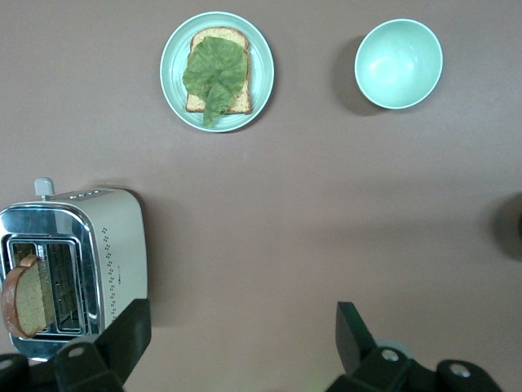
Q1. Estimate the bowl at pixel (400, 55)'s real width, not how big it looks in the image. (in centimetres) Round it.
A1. 13 centimetres

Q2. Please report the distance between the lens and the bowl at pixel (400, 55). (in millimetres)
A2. 529 millimetres

